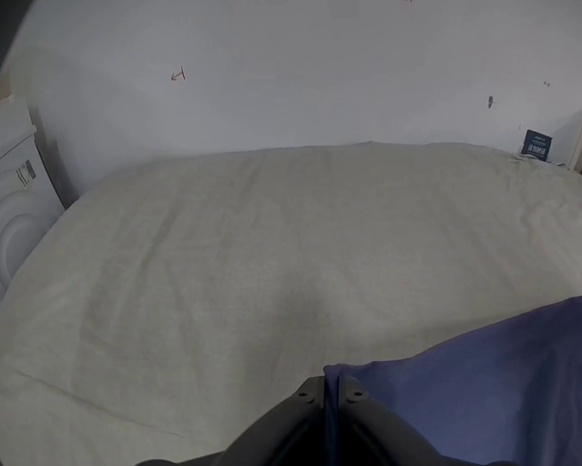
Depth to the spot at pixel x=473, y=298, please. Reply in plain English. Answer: The depth is 22.6 centimeters.
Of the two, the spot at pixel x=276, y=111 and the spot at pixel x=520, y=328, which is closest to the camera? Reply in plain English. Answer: The spot at pixel x=520, y=328 is the nearer one.
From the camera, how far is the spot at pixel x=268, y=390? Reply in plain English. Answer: 18.4 centimeters or so.
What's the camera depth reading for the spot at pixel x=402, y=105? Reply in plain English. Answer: 65.1 centimeters from the camera.
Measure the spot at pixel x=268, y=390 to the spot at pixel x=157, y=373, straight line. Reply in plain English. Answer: ~12.0 centimeters
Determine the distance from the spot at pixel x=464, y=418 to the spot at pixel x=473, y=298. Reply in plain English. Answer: Around 14.9 centimeters.
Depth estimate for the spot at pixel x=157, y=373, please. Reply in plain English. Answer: Approximately 20.3 centimeters.
